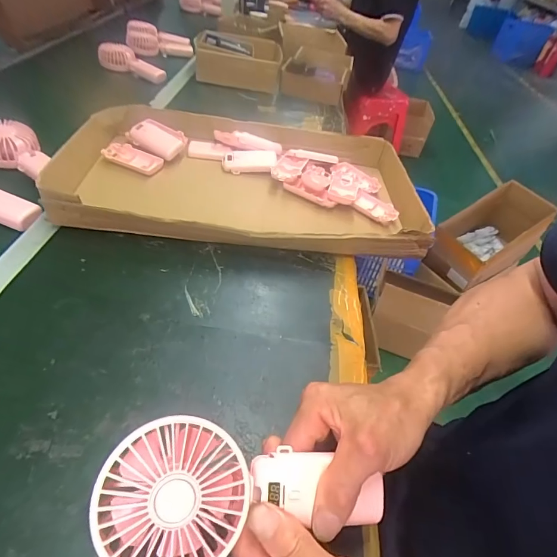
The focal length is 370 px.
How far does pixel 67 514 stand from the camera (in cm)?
26.9

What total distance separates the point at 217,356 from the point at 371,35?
161.6 centimetres

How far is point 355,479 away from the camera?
0.228 meters

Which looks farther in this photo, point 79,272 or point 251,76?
point 251,76

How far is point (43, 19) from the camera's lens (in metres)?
1.264

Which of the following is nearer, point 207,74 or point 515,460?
point 515,460

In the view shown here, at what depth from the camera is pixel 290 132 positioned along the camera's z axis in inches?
27.38

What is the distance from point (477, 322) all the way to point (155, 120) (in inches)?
23.80

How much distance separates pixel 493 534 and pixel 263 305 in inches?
11.19

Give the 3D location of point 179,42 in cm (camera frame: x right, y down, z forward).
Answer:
(-29.5, -70.3, 109.1)

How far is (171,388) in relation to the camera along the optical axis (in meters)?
0.344

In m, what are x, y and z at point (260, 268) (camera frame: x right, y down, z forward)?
(-0.023, -0.013, 0.483)

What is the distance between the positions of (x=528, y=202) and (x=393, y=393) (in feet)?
5.220

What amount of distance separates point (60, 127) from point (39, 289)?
74.0cm

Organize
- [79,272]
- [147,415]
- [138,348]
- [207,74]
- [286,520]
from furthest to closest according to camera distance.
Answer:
[207,74] → [79,272] → [138,348] → [147,415] → [286,520]

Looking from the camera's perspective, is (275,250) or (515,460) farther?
(275,250)

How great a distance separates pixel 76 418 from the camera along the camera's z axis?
32.0cm

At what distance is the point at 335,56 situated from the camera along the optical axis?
43.53 inches

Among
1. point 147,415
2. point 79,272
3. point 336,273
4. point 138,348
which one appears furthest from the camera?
point 336,273

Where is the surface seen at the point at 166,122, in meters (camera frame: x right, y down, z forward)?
(-0.202, -0.282, 0.664)

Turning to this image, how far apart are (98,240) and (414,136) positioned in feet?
7.931

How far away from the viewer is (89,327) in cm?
38.5

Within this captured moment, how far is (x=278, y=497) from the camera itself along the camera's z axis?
0.769 feet
